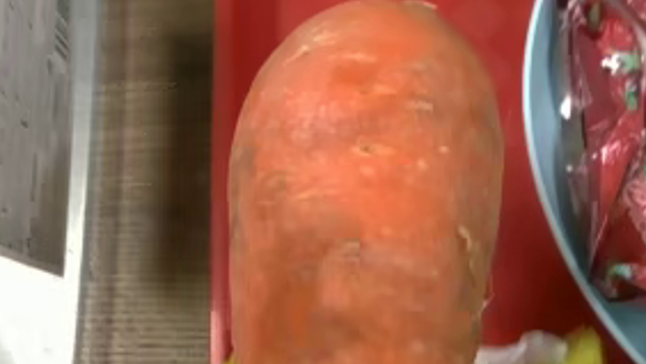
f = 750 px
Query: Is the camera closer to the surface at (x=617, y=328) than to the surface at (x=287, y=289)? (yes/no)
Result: No.
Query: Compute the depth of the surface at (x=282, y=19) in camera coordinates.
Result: Around 214 mm.
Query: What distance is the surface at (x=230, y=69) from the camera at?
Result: Around 196 mm.
